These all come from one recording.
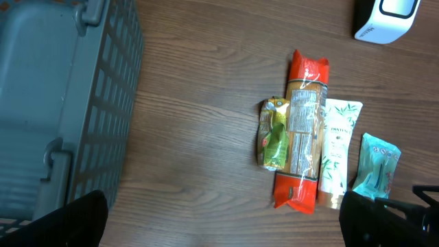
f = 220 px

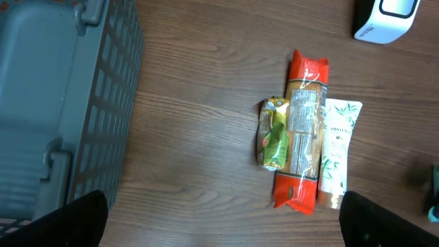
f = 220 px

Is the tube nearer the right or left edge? Right.
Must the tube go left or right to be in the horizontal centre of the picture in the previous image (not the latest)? Left.
